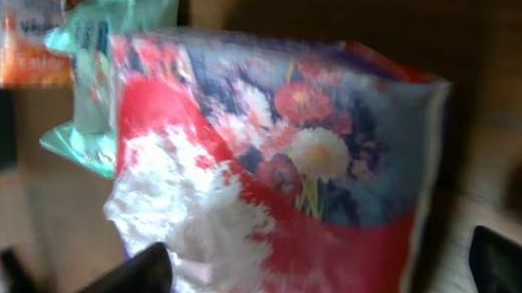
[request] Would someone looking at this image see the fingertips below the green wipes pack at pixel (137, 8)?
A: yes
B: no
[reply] A
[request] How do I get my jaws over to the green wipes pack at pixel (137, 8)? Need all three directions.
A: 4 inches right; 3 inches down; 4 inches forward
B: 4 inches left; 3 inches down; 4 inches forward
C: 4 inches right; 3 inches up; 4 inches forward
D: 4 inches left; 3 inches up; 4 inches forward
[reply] D
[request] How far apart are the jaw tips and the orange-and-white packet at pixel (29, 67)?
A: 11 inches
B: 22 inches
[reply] A
